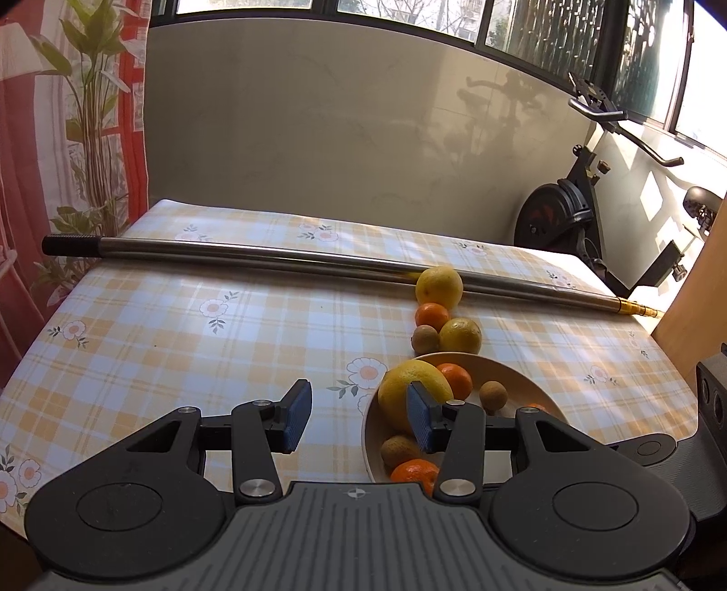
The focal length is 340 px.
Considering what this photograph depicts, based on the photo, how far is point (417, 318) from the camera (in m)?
0.365

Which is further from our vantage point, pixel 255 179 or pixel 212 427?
pixel 255 179

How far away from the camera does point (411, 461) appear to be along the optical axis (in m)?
0.213

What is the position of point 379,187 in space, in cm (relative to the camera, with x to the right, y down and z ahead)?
(9.9, -55.4, 150.4)

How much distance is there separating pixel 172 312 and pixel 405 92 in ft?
4.455

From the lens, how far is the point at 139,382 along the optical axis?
0.252 m

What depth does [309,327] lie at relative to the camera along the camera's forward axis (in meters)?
0.353

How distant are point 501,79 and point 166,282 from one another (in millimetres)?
1566

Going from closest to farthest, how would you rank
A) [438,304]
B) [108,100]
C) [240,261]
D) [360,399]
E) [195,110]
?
1. [360,399]
2. [438,304]
3. [240,261]
4. [108,100]
5. [195,110]

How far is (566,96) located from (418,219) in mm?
1040

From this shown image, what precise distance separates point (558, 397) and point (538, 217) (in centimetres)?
128.4

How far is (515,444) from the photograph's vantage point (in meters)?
0.087

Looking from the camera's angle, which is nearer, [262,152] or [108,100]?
[108,100]

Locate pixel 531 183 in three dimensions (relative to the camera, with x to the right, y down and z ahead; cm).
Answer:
(88.9, -63.2, 149.7)

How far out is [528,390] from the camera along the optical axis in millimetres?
298

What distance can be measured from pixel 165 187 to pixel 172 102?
1.387 feet

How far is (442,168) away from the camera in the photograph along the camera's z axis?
4.788 feet

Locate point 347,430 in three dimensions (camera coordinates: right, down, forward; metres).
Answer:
(-0.008, 0.100, 0.263)

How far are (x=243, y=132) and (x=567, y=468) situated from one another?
1578mm

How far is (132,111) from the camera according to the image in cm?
66.8

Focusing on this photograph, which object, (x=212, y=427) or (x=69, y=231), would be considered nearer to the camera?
(x=212, y=427)

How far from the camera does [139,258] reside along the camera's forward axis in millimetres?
387

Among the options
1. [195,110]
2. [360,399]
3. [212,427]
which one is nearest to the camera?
[212,427]
